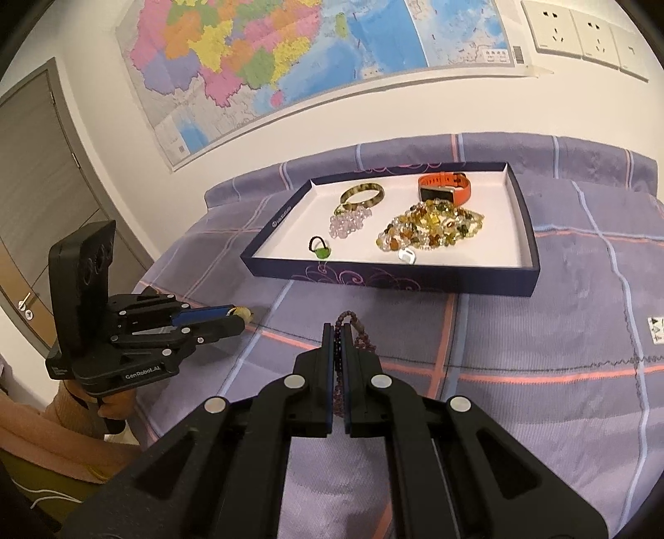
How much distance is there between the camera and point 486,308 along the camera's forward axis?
165mm

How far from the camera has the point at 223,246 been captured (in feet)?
1.293

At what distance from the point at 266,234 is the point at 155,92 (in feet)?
2.117

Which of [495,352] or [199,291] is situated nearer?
[495,352]

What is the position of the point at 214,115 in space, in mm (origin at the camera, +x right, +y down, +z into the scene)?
(-282, -356, 474)

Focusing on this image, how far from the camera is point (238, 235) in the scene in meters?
0.400

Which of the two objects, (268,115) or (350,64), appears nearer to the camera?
(350,64)

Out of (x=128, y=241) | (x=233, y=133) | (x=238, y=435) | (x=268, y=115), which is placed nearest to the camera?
(x=238, y=435)

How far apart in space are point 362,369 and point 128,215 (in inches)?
62.94

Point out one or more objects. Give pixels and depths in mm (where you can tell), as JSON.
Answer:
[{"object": "bracelet", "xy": [353, 328]}, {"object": "tray", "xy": [394, 276], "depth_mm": 201}]

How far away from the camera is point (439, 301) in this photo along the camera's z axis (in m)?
0.187

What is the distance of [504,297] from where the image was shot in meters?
0.164

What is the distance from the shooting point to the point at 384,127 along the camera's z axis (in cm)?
37.4

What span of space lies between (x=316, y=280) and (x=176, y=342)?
145mm

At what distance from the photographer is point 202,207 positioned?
758 millimetres

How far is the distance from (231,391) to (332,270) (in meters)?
0.142

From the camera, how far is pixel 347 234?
11.55 inches

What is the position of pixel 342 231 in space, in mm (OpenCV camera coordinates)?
(10, -42, 299)
